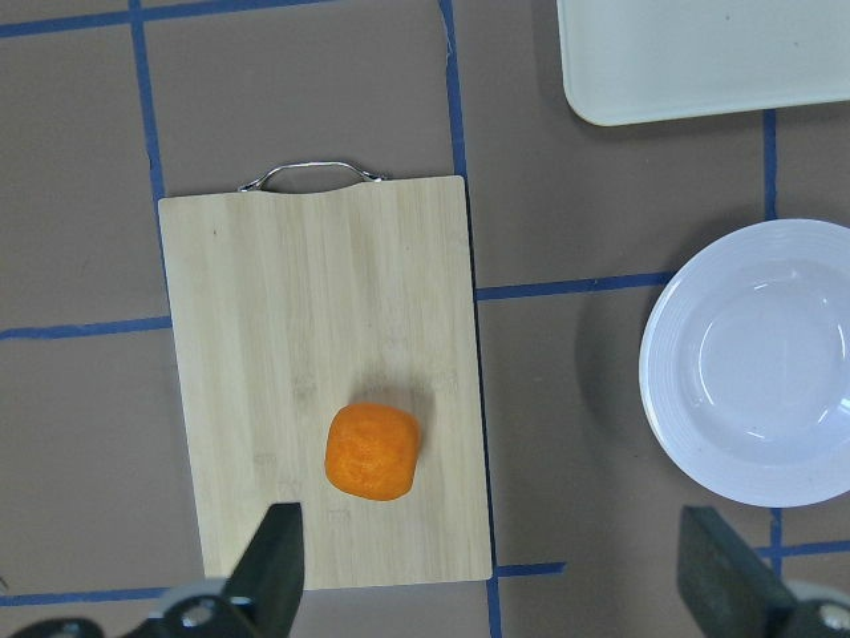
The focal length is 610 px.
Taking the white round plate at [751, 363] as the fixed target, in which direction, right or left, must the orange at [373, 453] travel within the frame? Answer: right
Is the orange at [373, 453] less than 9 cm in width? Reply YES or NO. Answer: YES
